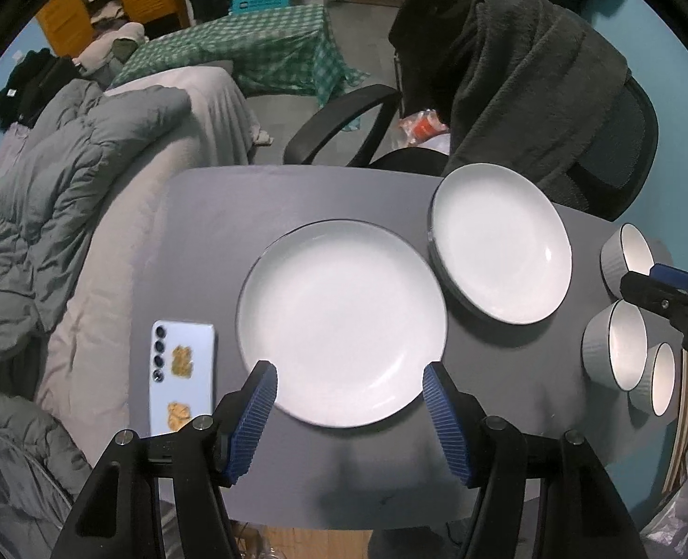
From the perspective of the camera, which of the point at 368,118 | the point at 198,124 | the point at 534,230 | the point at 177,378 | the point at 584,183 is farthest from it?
the point at 368,118

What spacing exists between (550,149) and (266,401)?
1.866ft

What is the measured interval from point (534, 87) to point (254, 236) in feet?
1.626

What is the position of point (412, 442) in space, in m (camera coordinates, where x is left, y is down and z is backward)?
(-0.061, 0.144, -0.220)

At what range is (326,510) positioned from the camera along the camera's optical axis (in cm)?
19.6

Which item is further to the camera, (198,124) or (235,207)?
(198,124)

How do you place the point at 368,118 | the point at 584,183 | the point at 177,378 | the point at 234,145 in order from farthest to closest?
the point at 368,118 → the point at 234,145 → the point at 584,183 → the point at 177,378

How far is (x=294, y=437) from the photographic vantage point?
8.54 inches

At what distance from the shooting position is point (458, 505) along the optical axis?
0.200 metres

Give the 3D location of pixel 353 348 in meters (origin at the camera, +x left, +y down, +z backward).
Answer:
(-0.008, 0.057, -0.234)

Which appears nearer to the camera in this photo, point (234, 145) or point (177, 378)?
point (177, 378)

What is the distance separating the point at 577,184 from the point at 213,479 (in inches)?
25.24

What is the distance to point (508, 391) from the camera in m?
0.235

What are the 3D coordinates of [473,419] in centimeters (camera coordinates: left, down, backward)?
(-3.9, 4.2, -7.2)

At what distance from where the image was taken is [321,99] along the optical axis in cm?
110.3

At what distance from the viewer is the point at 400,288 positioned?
24.2cm

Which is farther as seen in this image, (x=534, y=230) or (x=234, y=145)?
(x=234, y=145)

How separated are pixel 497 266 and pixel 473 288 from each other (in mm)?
42

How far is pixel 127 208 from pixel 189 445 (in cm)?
69.7

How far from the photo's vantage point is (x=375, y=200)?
0.932ft

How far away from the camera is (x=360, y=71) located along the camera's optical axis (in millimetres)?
1263

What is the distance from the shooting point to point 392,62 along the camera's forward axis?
4.410 ft

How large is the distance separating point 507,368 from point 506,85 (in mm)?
452
